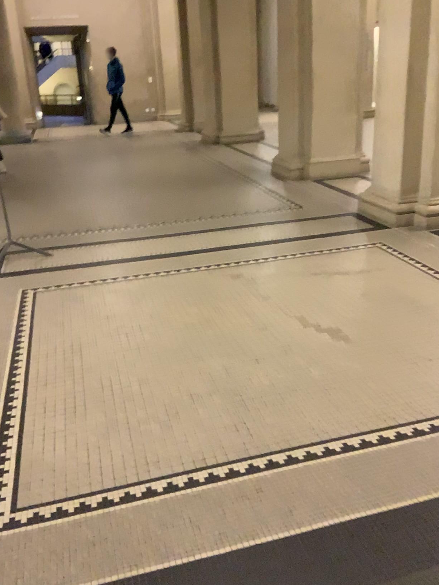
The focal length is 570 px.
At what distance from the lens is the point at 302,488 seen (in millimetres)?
2102

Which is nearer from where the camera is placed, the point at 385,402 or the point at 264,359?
the point at 385,402

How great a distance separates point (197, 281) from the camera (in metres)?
4.11

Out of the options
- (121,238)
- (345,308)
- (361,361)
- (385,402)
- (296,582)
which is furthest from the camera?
(121,238)

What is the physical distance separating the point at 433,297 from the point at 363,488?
1.89m

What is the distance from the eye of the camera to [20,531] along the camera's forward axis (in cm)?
198

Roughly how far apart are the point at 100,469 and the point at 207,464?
41 centimetres

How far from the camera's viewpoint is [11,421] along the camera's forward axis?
259 cm

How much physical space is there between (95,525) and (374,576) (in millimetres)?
917

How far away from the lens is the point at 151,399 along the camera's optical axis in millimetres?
2687

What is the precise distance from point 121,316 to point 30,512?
166cm

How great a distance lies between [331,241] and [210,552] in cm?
338

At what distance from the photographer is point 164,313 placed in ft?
11.8

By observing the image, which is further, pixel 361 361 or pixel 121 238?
pixel 121 238

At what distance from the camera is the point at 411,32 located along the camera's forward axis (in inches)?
185

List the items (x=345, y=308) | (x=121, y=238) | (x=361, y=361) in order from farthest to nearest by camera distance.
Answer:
(x=121, y=238) > (x=345, y=308) > (x=361, y=361)

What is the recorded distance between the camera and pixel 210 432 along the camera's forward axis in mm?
2441

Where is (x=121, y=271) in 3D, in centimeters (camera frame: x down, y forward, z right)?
(-17, 439, -74)

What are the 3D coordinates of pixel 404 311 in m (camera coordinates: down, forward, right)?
(0.11, 3.47, 1.12)

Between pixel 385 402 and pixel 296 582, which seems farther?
pixel 385 402

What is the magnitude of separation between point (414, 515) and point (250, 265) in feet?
8.68

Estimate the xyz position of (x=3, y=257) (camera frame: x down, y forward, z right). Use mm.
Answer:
(-288, 4720, -1761)

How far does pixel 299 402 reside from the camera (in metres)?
2.62
